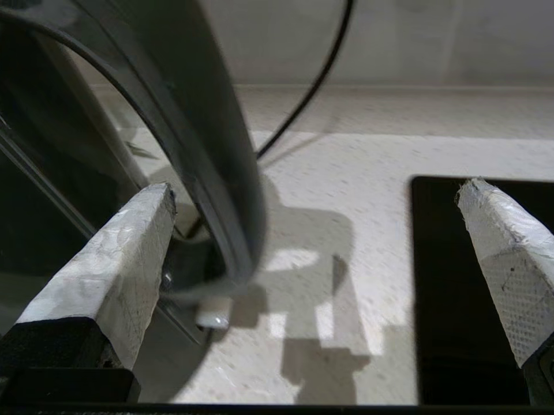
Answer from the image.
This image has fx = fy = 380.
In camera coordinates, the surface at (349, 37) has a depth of 11.8 inches.
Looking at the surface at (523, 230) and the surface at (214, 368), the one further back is the surface at (214, 368).
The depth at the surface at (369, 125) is 13.6 inches.
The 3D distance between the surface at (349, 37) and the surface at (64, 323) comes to 11.6 inches.
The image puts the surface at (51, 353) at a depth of 2.7 inches.
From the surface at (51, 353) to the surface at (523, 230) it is 4.2 inches.
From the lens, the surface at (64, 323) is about 2.9 inches away.
